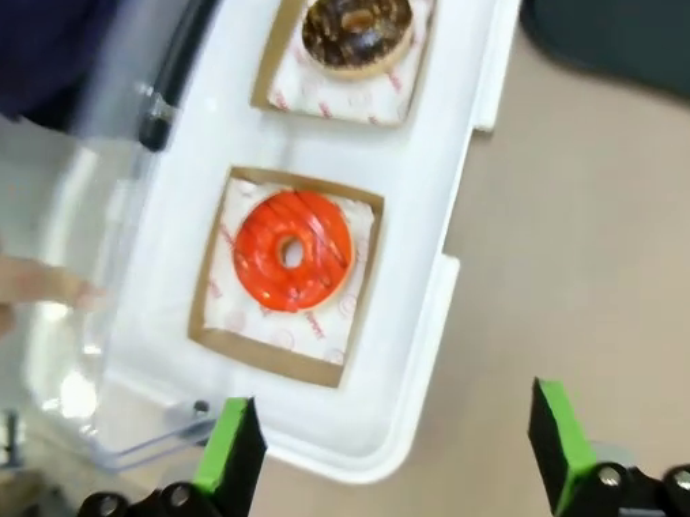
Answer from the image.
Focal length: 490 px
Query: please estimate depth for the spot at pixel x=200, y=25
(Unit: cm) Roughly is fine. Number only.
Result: 21
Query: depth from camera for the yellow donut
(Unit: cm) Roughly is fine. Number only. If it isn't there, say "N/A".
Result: N/A
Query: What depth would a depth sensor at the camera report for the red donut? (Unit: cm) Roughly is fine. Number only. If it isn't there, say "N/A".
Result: 37
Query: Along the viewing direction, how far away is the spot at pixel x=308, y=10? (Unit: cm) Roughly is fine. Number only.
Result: 39
